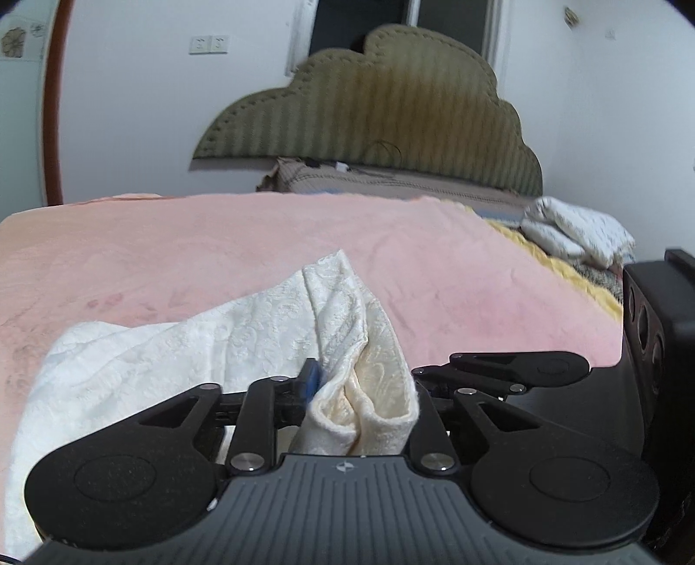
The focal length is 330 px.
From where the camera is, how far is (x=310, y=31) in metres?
1.084

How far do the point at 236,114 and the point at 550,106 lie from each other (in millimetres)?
1852

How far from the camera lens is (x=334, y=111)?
1265 millimetres

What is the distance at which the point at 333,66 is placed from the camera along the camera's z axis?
3.776 feet

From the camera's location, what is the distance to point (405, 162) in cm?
148.2

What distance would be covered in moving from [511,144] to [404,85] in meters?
0.739

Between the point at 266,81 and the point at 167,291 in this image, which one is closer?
the point at 167,291

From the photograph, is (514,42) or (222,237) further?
(514,42)

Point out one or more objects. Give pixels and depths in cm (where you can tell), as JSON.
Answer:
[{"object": "cream pants", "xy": [269, 330]}, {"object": "pink bed", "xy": [217, 252], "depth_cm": 44.5}]

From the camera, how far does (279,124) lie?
1234 mm

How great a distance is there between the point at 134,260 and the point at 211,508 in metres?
0.442

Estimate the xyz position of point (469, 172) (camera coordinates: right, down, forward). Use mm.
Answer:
(685, -641, 1581)

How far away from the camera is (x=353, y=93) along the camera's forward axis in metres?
1.238

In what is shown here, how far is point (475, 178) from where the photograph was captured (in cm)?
160.9

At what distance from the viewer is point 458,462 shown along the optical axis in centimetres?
6.0

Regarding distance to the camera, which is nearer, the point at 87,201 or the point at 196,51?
the point at 87,201

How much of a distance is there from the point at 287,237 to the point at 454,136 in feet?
4.427

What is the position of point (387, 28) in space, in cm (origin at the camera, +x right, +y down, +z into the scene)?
(20.2, -119.9, 111.2)
